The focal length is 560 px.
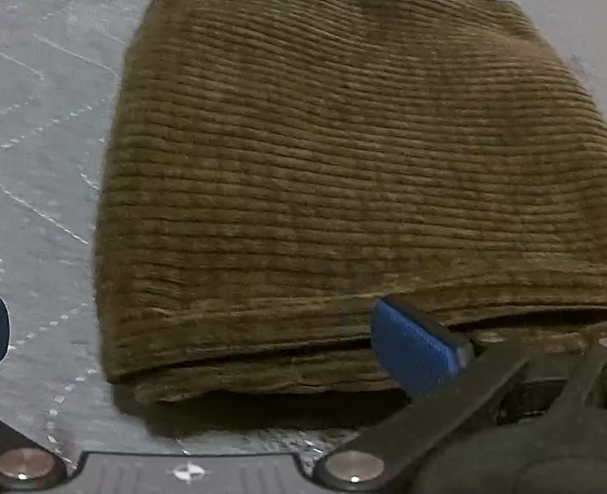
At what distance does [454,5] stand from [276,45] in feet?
0.51

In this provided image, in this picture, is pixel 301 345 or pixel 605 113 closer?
pixel 301 345

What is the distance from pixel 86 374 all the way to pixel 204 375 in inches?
2.54

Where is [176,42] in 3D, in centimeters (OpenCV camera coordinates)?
(-5.9, -9.8, 24.9)

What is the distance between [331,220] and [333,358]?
0.191ft

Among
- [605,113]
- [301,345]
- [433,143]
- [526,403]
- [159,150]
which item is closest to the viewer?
[526,403]

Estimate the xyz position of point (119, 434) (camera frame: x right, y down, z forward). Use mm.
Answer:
(-70, 77, 206)

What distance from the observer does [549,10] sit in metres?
0.57

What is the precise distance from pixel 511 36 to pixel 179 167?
257 mm

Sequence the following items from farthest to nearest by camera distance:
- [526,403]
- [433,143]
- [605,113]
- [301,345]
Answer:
1. [605,113]
2. [433,143]
3. [301,345]
4. [526,403]

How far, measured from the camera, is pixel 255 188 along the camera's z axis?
222mm

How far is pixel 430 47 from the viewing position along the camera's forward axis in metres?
0.32

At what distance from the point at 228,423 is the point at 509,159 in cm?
19.0

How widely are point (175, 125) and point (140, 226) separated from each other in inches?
1.96

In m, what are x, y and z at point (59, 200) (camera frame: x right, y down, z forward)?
(-0.126, -0.023, 0.270)

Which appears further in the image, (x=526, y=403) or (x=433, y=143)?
(x=433, y=143)

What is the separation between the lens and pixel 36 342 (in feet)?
0.72

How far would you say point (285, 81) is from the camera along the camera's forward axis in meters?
0.26

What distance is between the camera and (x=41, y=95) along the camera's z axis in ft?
1.04

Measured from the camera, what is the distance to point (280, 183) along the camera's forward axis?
228 mm

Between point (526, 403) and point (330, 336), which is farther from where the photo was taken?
point (330, 336)

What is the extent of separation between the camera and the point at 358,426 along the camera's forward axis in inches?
9.23

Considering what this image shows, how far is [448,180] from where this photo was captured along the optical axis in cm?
25.9
